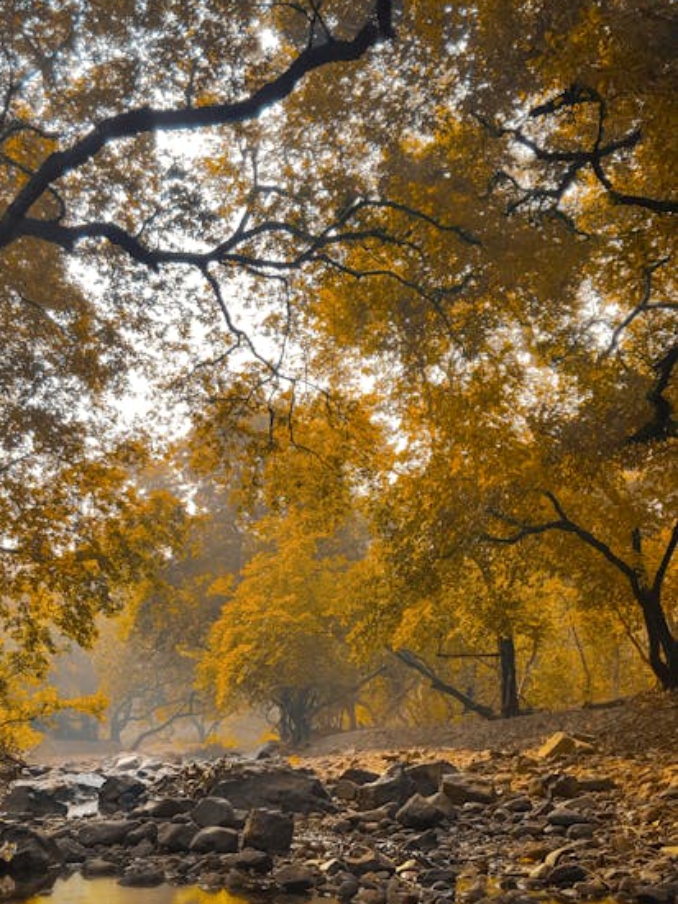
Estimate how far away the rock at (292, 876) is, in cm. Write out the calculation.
Endpoints: (273, 878), (316, 878)
Actual span ~ 37.0 cm
Apparent span = 316 - 273 = 43 px
Focal length ~ 870 px
Distance = focal length * actual span / apparent span = 870 * 37.0 / 43 = 748.6 cm
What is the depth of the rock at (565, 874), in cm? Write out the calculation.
Endpoints: (544, 882), (586, 870)
Actual span ~ 36.4 cm
Apparent span = sqrt((586 - 544)**2 + (882 - 870)**2) = 44 px
Distance = focal length * actual span / apparent span = 870 * 36.4 / 44 = 719.7 cm
